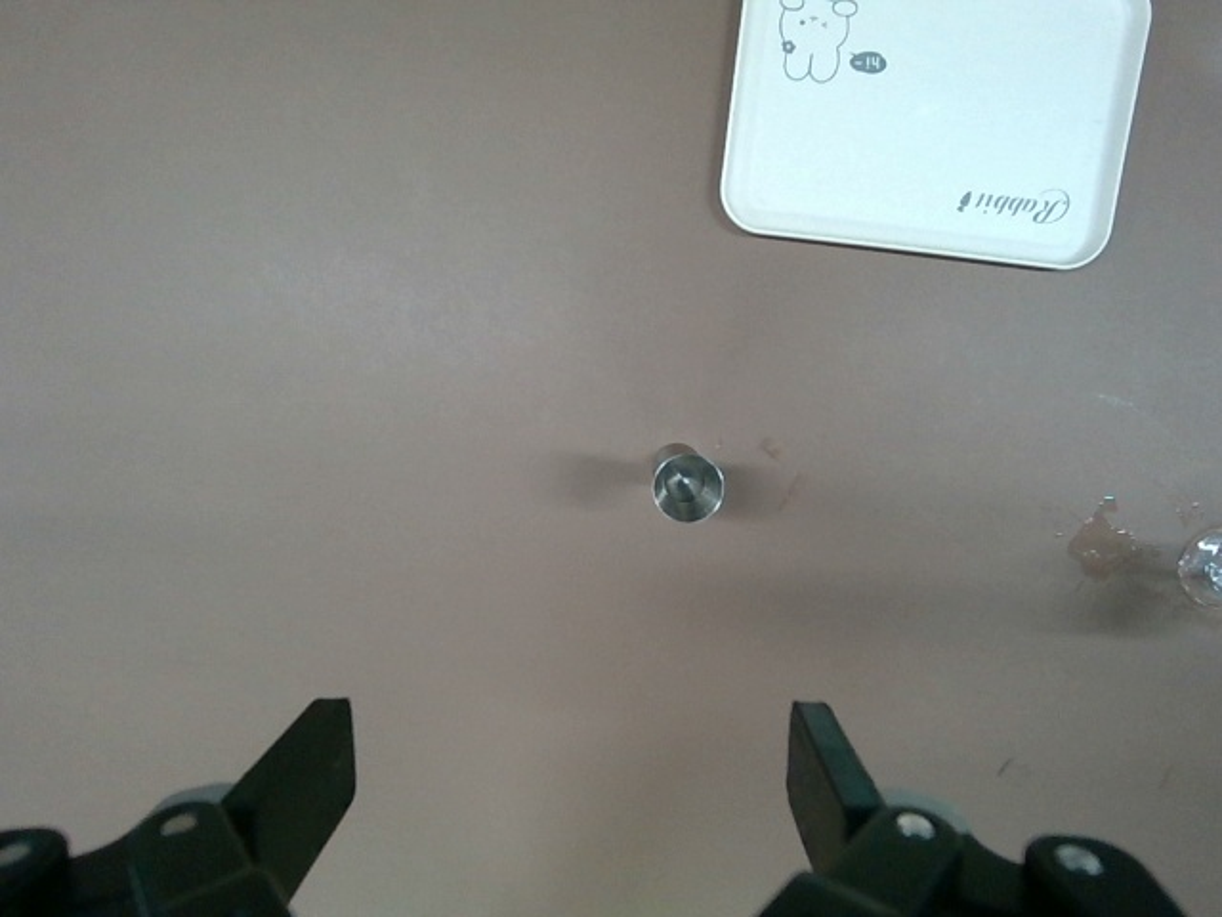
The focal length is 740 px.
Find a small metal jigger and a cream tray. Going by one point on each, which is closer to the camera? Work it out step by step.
Small metal jigger: pixel (688, 484), depth ≈ 50.4 cm
Cream tray: pixel (936, 213), depth ≈ 58.2 cm
Comparison: 50.4 < 58.2
Closer: small metal jigger
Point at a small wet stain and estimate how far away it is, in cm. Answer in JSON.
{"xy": [1102, 547], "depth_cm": 61.3}
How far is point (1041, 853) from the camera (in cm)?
9.7
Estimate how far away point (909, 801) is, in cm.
64.0
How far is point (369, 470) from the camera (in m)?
0.611
